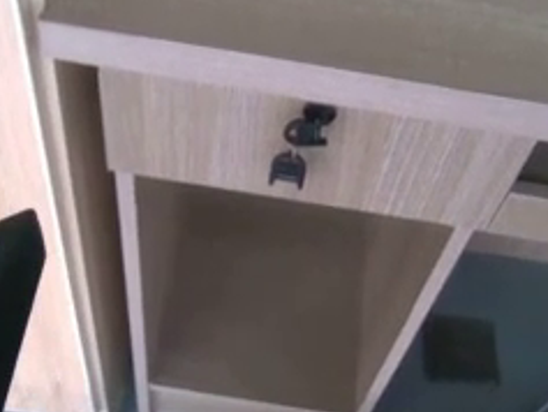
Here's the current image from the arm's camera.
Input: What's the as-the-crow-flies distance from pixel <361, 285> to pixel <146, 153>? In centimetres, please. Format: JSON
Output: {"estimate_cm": 56.1}
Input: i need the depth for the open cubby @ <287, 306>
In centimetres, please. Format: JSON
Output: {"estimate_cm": 102.4}
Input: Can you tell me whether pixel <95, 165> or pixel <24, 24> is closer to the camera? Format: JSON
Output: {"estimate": "pixel <24, 24>"}
